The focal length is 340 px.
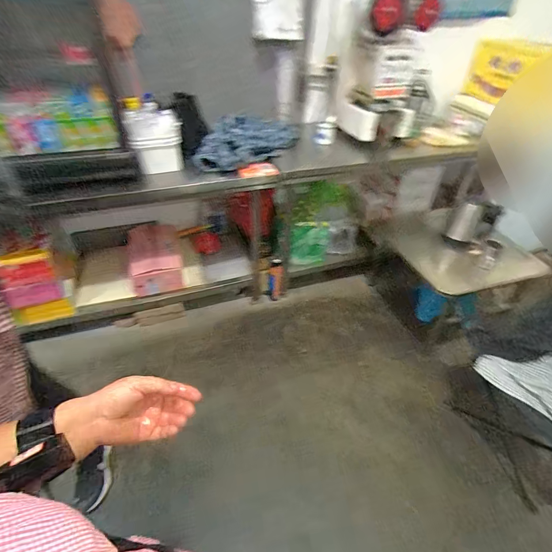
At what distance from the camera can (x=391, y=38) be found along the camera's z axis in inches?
57.94

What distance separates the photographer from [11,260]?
134.5cm

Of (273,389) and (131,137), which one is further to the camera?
(273,389)

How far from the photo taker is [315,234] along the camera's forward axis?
1.856 m

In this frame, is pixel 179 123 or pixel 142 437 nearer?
pixel 142 437

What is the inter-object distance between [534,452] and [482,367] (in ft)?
1.110

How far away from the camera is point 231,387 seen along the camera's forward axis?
1639 millimetres

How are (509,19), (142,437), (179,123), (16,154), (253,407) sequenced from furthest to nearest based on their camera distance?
(509,19) → (253,407) → (179,123) → (16,154) → (142,437)

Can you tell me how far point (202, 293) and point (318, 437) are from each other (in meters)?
0.904

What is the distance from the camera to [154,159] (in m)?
1.326

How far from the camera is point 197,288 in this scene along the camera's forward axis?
177.3 centimetres

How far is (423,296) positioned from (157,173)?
4.828 feet

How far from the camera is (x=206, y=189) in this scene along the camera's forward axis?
53.22 inches

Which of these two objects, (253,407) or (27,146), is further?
(253,407)

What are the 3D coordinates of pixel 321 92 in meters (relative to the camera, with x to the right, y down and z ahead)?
(0.254, -1.027, 1.892)

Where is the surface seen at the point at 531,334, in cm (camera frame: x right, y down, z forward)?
(106.4, 24.3, 140.2)

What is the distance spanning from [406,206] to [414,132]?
0.438m

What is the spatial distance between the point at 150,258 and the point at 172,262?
4.07 inches

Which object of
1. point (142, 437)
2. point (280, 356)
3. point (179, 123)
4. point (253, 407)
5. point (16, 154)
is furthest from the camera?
point (280, 356)

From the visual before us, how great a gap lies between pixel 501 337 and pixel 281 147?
1325 mm

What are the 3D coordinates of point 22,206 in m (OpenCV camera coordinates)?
(-0.949, -0.262, 1.260)

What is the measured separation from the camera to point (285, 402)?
5.100 ft

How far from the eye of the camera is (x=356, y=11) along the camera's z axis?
164.6 cm
